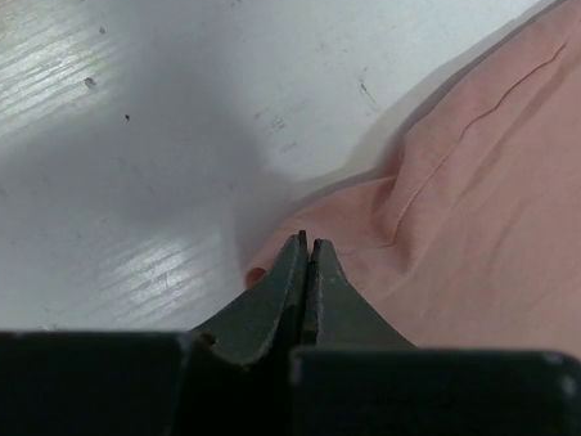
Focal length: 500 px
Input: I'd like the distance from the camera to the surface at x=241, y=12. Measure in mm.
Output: roughly 168 mm
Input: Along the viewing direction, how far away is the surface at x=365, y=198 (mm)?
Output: roughly 203 mm
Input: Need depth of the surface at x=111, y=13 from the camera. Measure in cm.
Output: roughly 15.8 cm
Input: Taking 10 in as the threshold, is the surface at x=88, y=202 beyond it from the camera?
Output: no
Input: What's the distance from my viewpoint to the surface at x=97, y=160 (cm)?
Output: roughly 17.2 cm
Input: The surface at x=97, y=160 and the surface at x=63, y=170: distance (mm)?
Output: roughly 11 mm
